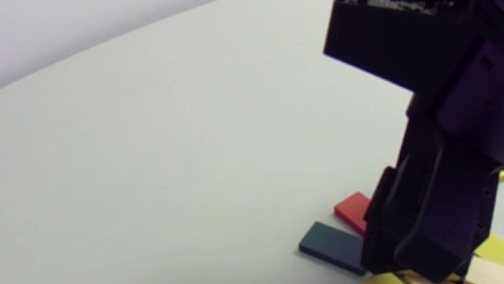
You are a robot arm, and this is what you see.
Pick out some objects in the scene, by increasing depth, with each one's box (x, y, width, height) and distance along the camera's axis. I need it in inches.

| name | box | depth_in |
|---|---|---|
| blue block | [299, 222, 66, 53] | 11.8 |
| red plastic object | [333, 192, 37, 43] | 12.4 |

